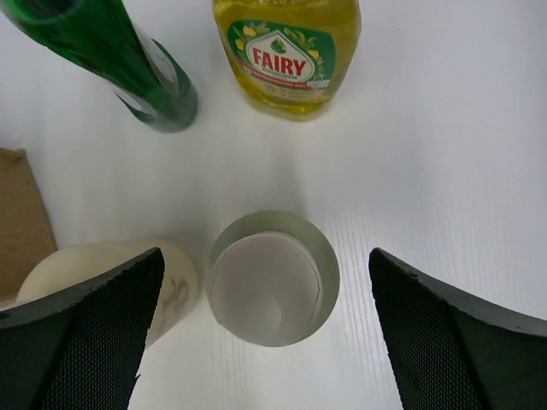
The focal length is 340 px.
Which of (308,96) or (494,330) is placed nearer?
(494,330)

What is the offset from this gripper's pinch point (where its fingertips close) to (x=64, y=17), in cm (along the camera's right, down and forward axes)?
(-9.1, -10.6, 0.1)

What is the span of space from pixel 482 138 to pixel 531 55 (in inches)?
3.44

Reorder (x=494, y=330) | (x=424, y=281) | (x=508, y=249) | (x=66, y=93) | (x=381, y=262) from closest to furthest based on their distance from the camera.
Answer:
(x=494, y=330)
(x=424, y=281)
(x=381, y=262)
(x=508, y=249)
(x=66, y=93)

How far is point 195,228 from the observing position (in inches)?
11.57

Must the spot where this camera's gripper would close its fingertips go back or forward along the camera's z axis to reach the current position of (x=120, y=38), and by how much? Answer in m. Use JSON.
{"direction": "forward", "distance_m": 0.024}

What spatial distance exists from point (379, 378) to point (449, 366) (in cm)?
22.7

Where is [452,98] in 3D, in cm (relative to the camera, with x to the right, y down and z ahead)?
(15.8, -9.6, 29.2)

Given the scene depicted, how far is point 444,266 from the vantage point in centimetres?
28.2

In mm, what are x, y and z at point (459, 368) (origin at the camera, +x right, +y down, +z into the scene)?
(44, 38, 78)

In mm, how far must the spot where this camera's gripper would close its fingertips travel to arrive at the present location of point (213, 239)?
152

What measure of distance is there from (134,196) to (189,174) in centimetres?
5.3

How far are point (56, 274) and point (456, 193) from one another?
296 millimetres

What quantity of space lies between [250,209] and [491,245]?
0.21 m

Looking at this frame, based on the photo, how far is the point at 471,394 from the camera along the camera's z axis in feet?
0.24

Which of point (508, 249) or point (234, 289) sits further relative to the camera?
point (508, 249)

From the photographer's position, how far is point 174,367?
11.31 inches

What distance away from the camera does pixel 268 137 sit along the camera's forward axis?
29.7 centimetres

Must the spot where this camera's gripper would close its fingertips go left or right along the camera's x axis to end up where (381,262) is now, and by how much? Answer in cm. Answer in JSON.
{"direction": "right", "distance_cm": 4.7}

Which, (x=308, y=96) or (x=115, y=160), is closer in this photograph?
(x=308, y=96)

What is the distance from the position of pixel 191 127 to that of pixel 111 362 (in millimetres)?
234

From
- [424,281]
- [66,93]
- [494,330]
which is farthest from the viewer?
[66,93]

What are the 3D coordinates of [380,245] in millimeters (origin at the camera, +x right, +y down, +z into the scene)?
(92, 32, 286)

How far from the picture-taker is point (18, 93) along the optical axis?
311 millimetres

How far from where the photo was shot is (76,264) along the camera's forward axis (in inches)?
6.82

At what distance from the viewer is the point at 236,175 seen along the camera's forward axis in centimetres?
29.6

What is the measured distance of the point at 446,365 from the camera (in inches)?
3.30
